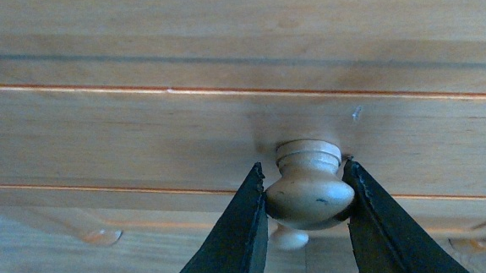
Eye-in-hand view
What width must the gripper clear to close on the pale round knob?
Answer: About 1.8 cm across.
